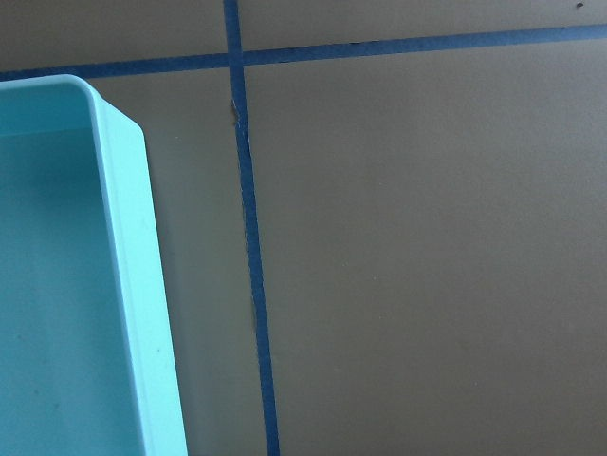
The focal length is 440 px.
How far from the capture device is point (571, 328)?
357mm

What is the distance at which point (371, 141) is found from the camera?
0.33 m

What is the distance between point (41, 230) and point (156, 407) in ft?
0.53

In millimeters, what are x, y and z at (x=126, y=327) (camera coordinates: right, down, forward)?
(-97, 55, 238)

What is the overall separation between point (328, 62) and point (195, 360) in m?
0.25

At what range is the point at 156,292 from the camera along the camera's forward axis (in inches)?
12.25

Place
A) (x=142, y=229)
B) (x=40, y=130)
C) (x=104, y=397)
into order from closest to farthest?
(x=142, y=229) → (x=40, y=130) → (x=104, y=397)

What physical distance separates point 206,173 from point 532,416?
1.086ft

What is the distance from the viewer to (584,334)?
14.08 inches

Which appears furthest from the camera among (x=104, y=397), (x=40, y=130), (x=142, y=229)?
(x=104, y=397)

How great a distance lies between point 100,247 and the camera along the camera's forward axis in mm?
330

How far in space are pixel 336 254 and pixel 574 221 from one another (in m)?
0.19

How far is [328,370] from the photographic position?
13.87 inches

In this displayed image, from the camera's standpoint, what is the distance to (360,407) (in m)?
0.36

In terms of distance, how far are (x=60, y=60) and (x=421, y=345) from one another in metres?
0.35

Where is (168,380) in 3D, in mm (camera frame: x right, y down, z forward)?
(-97, 110, 314)

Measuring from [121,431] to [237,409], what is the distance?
9.2 centimetres

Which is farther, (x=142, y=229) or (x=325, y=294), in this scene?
(x=325, y=294)

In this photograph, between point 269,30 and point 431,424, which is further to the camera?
point 431,424

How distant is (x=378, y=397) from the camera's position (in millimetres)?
356

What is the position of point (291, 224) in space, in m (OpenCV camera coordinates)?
(-0.010, -0.001, 0.339)

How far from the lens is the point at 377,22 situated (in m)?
0.33
